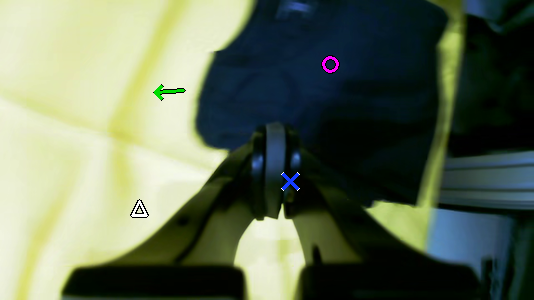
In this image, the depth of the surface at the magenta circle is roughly 25.6 cm.
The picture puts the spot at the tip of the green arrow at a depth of 20.0 cm.
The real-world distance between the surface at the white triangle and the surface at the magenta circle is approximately 23.9 cm.
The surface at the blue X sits 9.7 cm from the camera.
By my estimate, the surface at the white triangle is 18.6 cm from the camera.
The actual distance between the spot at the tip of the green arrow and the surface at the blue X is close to 16.4 cm.
